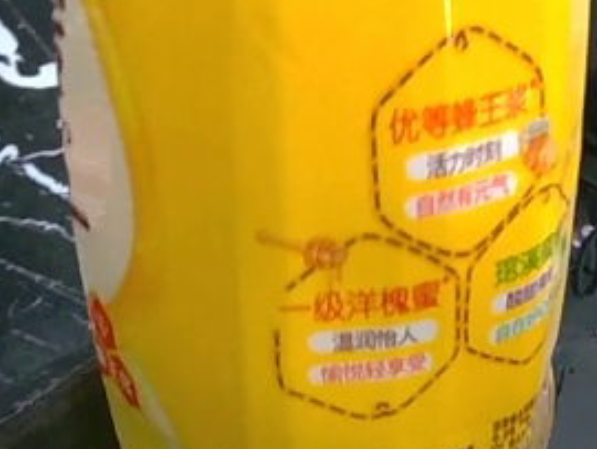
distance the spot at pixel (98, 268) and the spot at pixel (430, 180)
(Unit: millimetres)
I'd say 39 millimetres.
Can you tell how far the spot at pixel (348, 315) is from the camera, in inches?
Approximately 3 inches.
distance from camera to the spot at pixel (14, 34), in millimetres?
About 384 millimetres.
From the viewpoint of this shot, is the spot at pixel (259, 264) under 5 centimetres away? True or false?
False
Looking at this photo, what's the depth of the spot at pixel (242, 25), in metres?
I'd estimate 0.08 metres.
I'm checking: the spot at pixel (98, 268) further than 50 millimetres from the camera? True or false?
True
